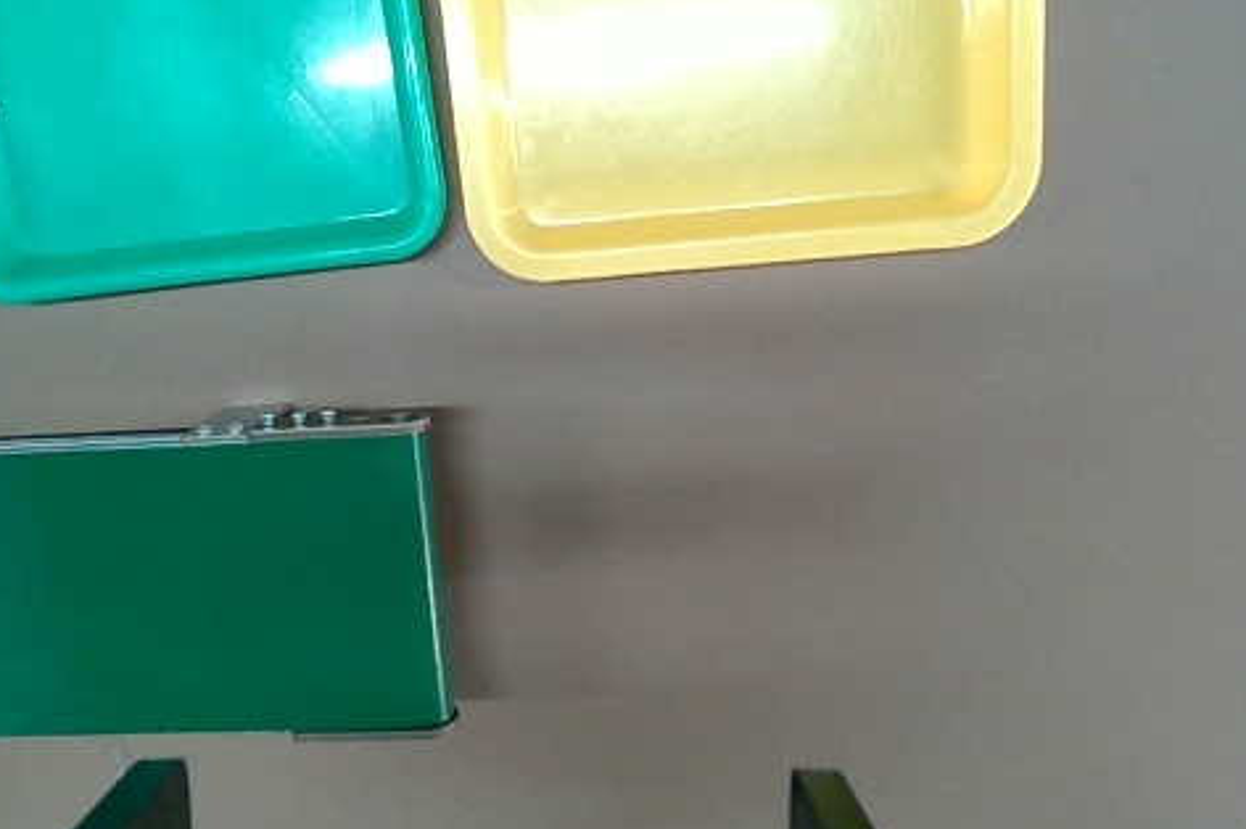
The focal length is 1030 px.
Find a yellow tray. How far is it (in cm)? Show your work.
Location: (745, 22)
Edges: (447, 33), (1044, 33)
Apparent size = 1044 - 447 = 597 px
Real size ≈ 26.6 cm
Depth = focal length · real size / apparent size = 1030 · 26.6 / 597 = 45.9 cm
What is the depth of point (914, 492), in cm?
53.0
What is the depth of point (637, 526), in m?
0.54
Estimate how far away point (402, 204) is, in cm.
50.6
